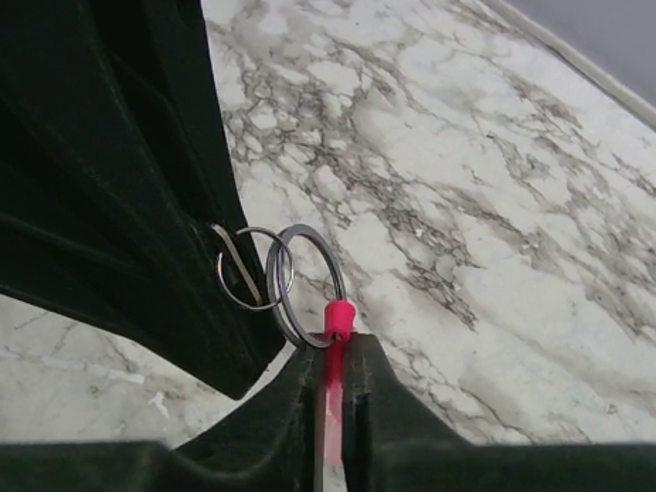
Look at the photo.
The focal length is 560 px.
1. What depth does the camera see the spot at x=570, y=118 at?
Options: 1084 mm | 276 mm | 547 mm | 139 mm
547 mm
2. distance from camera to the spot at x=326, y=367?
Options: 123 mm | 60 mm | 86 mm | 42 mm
123 mm
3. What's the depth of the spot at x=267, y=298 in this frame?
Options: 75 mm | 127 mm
127 mm
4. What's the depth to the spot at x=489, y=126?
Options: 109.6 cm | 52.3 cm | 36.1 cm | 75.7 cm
52.3 cm
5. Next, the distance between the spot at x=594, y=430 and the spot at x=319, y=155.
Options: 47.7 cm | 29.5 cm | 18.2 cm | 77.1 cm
29.5 cm
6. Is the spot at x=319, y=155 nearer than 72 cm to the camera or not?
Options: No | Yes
Yes
